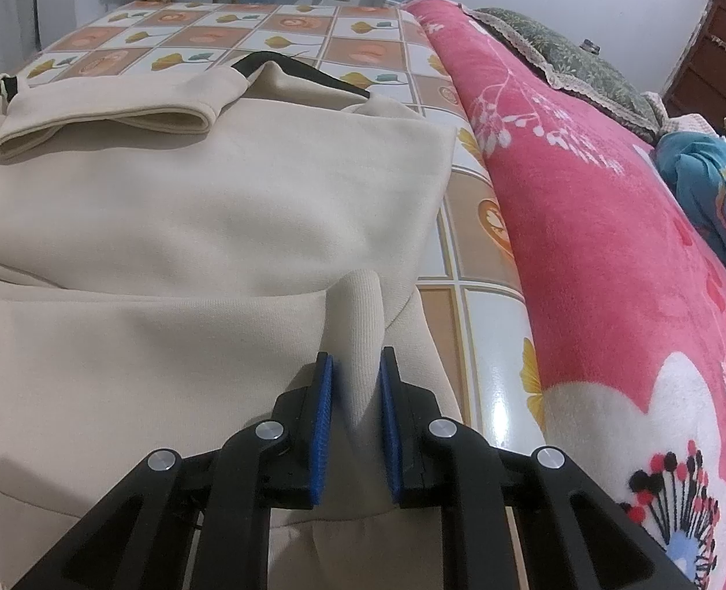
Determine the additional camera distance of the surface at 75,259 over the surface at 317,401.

27 millimeters

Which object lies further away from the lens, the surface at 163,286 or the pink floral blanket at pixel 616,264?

the pink floral blanket at pixel 616,264

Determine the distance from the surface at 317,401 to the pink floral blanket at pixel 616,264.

189 millimeters

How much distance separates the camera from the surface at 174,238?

135 millimeters

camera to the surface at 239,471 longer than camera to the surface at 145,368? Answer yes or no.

no

